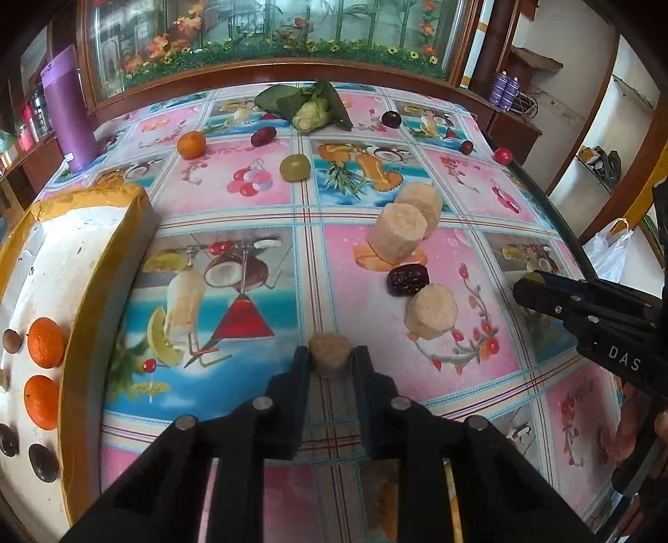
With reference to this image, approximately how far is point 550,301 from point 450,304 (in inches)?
2.67

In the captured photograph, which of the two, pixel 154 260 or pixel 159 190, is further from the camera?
pixel 159 190

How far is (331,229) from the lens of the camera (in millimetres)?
178

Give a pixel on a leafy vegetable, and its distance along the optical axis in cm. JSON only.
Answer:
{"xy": [308, 107], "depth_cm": 24.0}

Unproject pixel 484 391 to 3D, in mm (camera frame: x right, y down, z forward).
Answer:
(94, 62, 126)

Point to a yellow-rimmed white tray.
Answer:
(79,251)

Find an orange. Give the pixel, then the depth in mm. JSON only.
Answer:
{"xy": [191, 144], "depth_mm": 206}

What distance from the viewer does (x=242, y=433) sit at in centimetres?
6.3

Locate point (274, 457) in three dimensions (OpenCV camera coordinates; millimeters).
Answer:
(-17, 52, 66)

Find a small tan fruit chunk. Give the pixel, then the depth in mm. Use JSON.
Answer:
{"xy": [329, 350], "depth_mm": 119}

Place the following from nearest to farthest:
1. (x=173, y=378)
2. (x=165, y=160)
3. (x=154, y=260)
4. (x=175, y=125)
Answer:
(x=173, y=378) → (x=154, y=260) → (x=165, y=160) → (x=175, y=125)

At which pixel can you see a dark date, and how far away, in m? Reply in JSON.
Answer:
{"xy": [407, 281], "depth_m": 0.144}

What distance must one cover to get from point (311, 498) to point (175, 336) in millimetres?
112

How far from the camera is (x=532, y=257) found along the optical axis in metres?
0.197

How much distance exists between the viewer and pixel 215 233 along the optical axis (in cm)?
16.6

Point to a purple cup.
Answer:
[66,113]

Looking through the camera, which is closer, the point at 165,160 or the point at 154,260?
the point at 154,260

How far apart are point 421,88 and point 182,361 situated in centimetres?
134.3

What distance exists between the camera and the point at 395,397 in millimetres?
82

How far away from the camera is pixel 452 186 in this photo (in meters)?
0.238

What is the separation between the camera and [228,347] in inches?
4.98

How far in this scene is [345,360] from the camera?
11.8cm

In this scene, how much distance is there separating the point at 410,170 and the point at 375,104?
0.183 m
